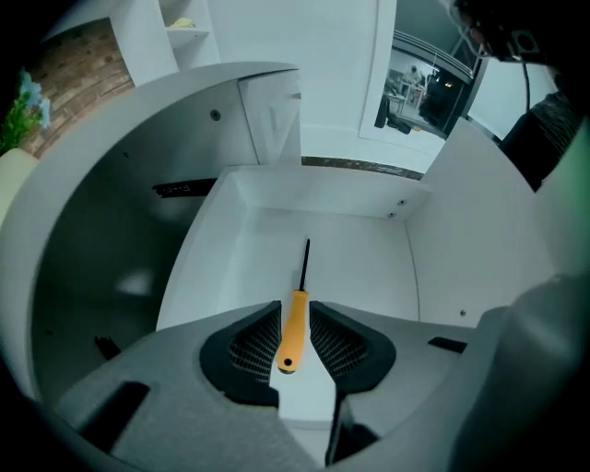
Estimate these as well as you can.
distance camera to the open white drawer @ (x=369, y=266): 7.5 in
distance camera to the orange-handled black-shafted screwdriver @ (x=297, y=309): 6.3 in
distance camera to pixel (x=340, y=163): 41.4 in
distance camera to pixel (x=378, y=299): 6.7 in
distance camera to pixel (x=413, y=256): 7.4 in
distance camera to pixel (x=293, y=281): 7.2 in
